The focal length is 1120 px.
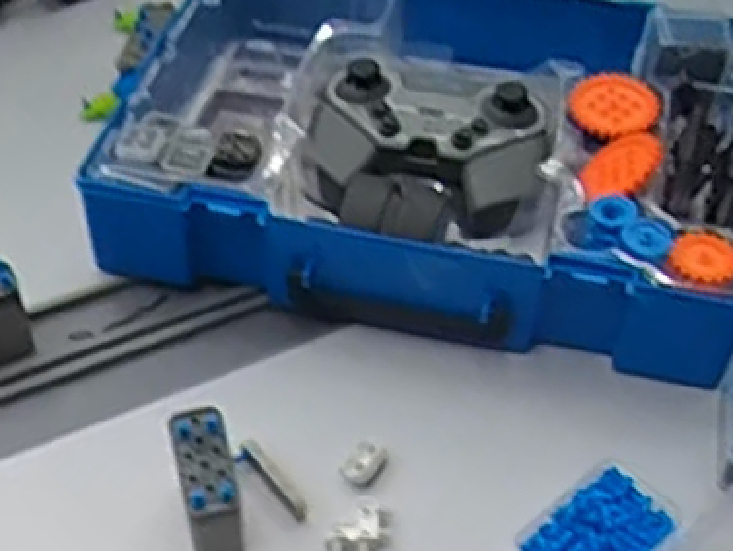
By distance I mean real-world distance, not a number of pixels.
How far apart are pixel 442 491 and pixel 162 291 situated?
20.5cm

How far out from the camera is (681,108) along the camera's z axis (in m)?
0.66

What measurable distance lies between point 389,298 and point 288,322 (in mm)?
70

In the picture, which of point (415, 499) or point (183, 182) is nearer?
point (415, 499)

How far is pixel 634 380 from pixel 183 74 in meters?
0.35

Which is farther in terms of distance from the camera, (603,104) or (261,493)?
(603,104)

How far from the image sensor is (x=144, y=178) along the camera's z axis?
608 mm

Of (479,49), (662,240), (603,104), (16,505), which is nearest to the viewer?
(16,505)

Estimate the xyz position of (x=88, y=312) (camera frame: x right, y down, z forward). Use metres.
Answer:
(-0.155, 0.021, 0.626)

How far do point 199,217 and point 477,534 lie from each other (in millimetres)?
219

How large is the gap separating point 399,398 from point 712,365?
0.526 ft

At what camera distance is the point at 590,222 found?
0.60 metres

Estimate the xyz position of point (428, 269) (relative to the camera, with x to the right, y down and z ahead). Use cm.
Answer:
(3.2, -0.3, 57.9)

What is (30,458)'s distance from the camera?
0.54m

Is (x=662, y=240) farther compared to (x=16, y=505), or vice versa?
(x=662, y=240)

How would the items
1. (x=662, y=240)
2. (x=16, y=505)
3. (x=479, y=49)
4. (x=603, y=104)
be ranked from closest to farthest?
(x=16, y=505), (x=662, y=240), (x=603, y=104), (x=479, y=49)

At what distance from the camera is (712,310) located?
1.800 feet

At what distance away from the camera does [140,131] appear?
24.66 inches

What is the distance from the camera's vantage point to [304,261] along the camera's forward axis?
59.2 cm

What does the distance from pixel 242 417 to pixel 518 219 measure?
203mm

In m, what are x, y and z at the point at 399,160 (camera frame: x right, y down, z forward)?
(0.020, -0.068, 0.668)

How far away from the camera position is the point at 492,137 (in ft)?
2.20

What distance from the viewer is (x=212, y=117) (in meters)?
0.75
